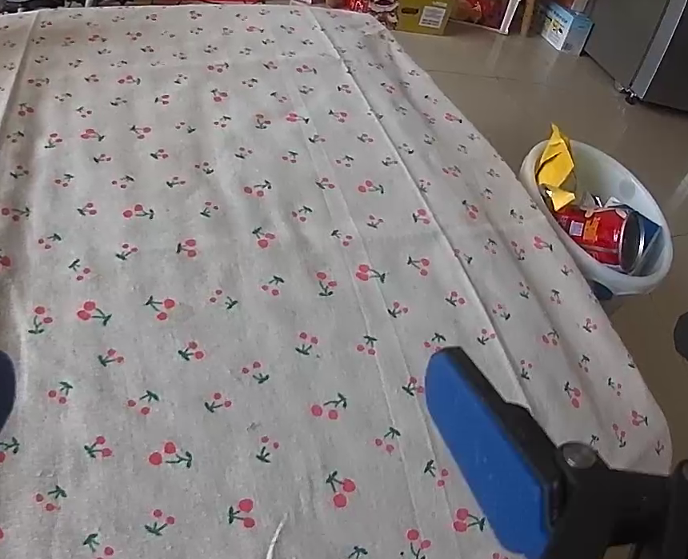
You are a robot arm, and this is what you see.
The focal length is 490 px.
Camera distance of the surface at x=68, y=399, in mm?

About 201 millimeters.

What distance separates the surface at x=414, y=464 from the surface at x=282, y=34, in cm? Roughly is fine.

About 41 centimeters.

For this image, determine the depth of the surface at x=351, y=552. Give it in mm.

About 197 millimeters.

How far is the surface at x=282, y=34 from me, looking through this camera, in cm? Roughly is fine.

About 45 centimeters.

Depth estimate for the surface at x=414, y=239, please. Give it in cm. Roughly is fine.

About 32 centimeters.

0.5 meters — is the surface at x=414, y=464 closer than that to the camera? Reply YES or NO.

YES.

